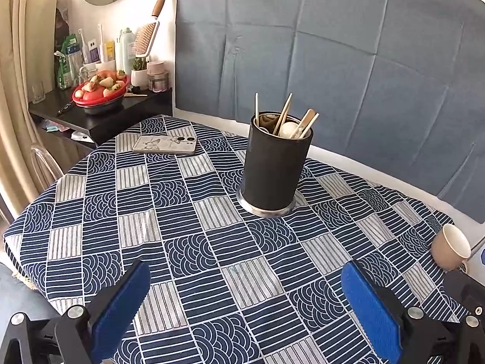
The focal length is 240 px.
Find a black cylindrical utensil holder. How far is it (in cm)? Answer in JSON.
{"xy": [274, 159], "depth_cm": 36.7}
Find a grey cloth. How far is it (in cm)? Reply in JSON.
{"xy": [424, 87], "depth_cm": 41.7}
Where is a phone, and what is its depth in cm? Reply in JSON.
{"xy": [182, 145], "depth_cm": 57.5}
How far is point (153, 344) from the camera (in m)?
0.246
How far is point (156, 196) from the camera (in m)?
0.445
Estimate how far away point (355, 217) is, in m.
0.468
